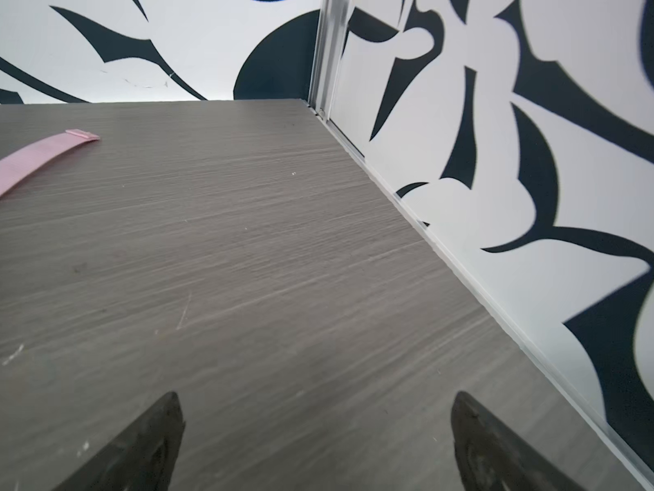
What's the range from the camera to the surface at x=493, y=358?
=> 8.6 in
I want to know how far the surface at x=385, y=201 is from the camera.
=> 12.9 in
Could you work out the distance between the surface at x=139, y=472 and the surface at x=346, y=403?
=> 5.1 in
How much farther than the surface at x=558, y=238 is the surface at x=243, y=123 from the camera?
=> 5.1 in
Range to the surface at x=582, y=79?
=> 8.7 in
From the camera's point of view, is the surface at x=139, y=472 more than 1 in away?
=> Yes
